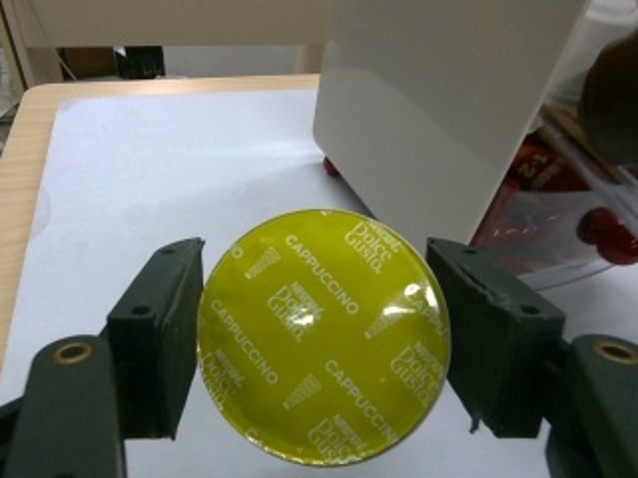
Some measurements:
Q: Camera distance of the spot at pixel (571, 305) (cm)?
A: It's about 24.1 cm away.
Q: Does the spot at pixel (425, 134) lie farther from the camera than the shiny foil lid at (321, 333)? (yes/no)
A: yes
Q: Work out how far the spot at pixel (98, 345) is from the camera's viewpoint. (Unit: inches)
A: Close to 2.5 in.
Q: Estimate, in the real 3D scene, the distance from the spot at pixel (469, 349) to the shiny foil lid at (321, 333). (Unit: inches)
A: The distance is about 1.1 in.
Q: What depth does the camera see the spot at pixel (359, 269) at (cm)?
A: 8.2 cm.
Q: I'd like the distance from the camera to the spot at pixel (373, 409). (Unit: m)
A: Somewhere near 0.075 m.
